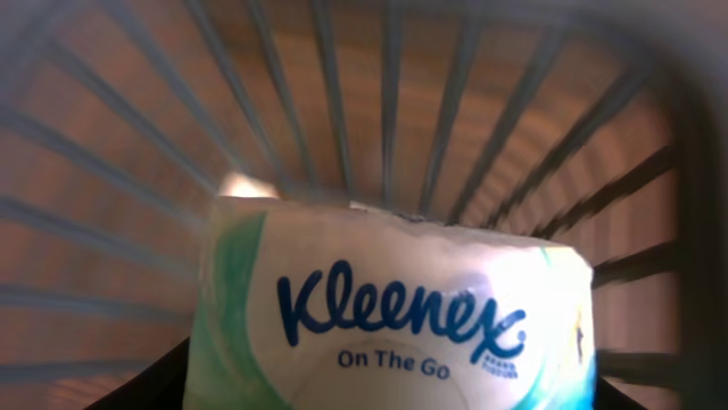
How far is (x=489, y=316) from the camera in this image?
0.056 m

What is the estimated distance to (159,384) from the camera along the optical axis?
0.204ft
